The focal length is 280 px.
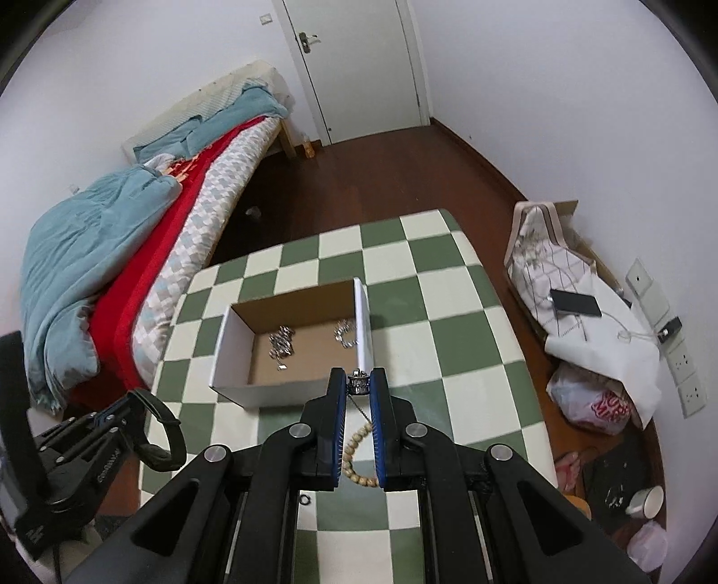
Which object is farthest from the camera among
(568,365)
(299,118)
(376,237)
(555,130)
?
(299,118)

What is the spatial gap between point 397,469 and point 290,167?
7.208 ft

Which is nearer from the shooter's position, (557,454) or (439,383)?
(439,383)

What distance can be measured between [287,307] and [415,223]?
265 mm

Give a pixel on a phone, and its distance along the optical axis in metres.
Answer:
(575, 303), 0.527 metres

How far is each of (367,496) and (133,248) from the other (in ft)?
2.735

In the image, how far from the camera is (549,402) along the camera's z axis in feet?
1.921

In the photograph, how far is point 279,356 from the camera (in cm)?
35.6

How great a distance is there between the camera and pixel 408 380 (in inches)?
11.85

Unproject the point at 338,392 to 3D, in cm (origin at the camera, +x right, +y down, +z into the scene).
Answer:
(-0.7, 3.2, 9.9)

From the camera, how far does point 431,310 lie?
34.9cm

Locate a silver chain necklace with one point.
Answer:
(358, 384)

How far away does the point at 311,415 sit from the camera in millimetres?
87

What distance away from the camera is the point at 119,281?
20.90 inches

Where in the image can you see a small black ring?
(305, 500)

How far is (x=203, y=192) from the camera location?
0.797m

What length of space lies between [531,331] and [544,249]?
25.3 centimetres

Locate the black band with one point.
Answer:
[168, 434]

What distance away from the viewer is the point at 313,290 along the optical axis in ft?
1.080

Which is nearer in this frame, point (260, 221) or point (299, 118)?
point (260, 221)

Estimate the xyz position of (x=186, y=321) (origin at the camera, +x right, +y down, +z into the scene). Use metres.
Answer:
(-0.318, 0.031, 0.448)
